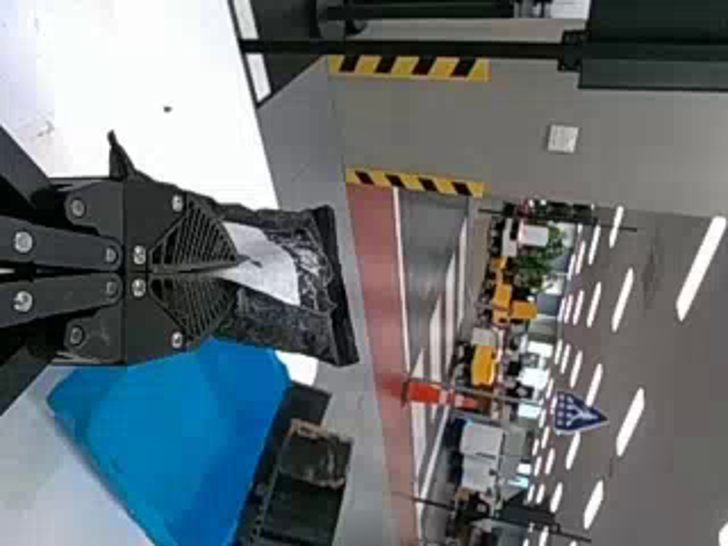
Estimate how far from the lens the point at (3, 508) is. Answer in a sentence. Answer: It's 40 centimeters away.
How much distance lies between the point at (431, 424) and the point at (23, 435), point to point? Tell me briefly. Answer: Around 675 centimeters.
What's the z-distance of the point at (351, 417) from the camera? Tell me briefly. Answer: Close to 363 centimeters.
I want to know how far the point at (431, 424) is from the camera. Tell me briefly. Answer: 675 centimeters from the camera.
